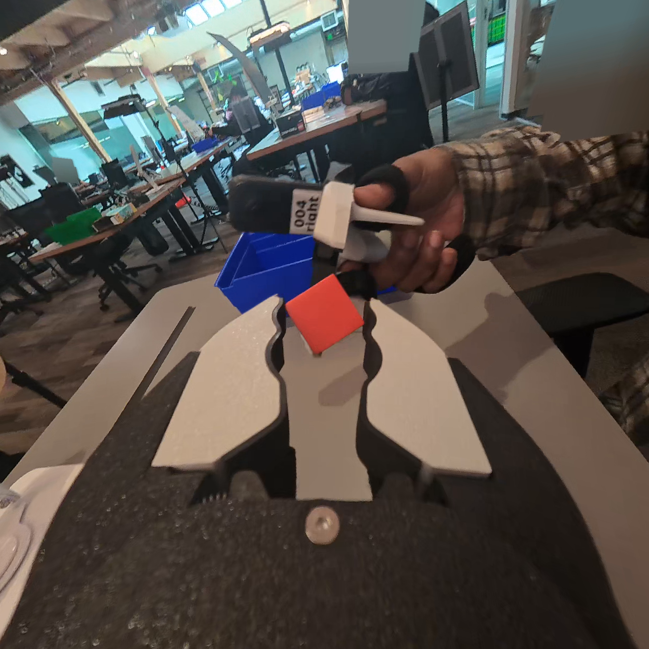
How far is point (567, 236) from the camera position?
5.105 feet

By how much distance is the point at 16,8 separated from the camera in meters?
3.06

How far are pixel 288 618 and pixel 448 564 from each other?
0.03 m

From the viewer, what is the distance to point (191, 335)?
0.57 metres

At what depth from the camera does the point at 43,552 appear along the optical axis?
0.160ft

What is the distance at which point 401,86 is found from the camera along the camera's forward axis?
57.10 inches

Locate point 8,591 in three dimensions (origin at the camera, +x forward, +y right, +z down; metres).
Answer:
(0.301, -0.323, 0.272)

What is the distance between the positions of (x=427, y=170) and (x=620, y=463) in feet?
0.89

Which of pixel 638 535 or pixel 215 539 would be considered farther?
pixel 638 535

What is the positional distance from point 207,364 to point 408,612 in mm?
72

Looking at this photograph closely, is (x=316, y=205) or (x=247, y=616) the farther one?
(x=316, y=205)

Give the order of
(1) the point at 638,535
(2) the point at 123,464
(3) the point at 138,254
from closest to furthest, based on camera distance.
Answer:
(2) the point at 123,464, (1) the point at 638,535, (3) the point at 138,254

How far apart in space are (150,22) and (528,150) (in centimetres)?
731.0

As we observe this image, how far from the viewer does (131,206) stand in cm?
211.0

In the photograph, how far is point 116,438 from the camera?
0.218ft

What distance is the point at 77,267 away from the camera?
257.9cm

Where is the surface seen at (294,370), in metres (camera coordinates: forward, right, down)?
(0.413, -0.043, 0.065)

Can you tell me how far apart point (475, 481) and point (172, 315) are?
2.320 ft

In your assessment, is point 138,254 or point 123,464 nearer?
point 123,464

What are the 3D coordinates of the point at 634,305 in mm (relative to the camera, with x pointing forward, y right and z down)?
(376, 399, -25)

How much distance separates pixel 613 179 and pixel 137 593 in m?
0.39

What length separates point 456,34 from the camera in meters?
1.23

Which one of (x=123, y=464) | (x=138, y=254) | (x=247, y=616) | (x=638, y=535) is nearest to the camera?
(x=247, y=616)
